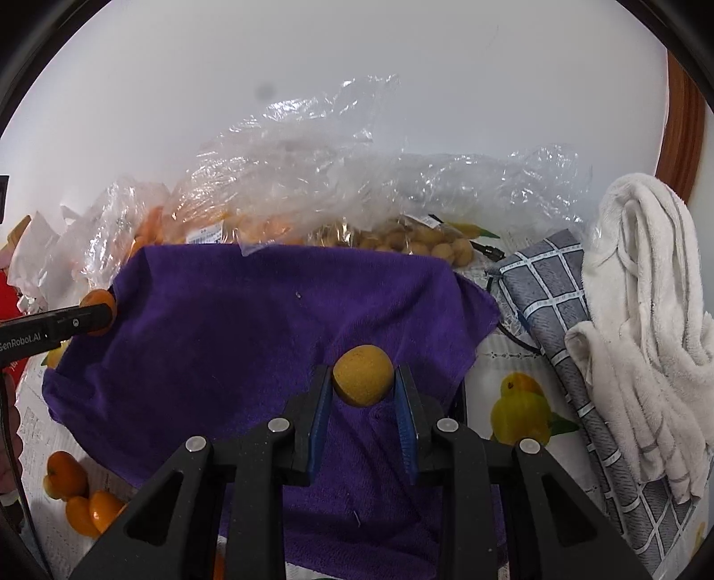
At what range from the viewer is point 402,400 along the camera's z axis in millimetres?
92

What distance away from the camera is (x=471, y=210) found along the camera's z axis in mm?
188

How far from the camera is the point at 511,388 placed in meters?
0.17

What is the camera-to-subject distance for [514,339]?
0.20 metres

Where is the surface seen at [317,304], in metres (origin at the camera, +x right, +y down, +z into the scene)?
(-0.036, 0.001, 0.216)

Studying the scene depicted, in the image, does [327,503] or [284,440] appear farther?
[327,503]

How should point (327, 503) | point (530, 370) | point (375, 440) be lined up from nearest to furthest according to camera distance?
1. point (327, 503)
2. point (375, 440)
3. point (530, 370)

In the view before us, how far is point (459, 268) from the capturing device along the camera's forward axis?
9.79 inches

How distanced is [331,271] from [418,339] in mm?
87

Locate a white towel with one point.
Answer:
[643,286]

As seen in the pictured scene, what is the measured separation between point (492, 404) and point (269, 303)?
189 millimetres

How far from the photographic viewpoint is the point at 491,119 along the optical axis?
232 millimetres

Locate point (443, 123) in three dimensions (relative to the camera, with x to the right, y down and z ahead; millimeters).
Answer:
(88, -195, 242)

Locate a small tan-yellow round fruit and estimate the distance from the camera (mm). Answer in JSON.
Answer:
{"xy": [364, 376], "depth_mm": 108}

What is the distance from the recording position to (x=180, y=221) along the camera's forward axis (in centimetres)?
24.8

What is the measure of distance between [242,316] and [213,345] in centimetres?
3.5

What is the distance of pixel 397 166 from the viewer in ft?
0.65

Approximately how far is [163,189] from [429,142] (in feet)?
1.11

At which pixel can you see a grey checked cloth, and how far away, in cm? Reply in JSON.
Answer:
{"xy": [549, 286], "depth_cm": 18.5}

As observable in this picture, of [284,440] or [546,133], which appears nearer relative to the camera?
[284,440]
